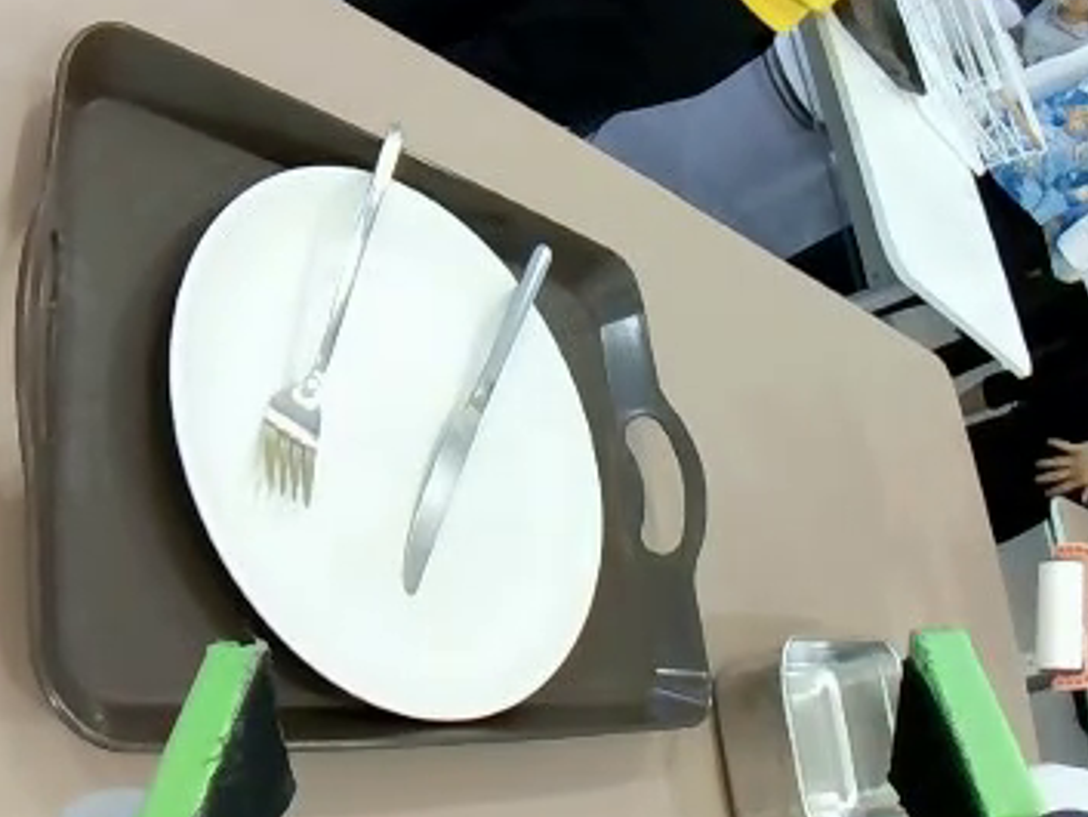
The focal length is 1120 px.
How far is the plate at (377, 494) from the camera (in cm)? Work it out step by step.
True size ≈ 25.1 cm
Edges: (320, 167), (450, 722)
Size in pixels = √((450 - 320)² + (722 - 167)²) = 570 px
Distance = focal length · true size / size in pixels = 1120 · 25.1 / 570 = 49.3 cm
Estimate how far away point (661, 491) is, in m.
0.68
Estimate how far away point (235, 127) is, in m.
0.48
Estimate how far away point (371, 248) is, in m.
0.52
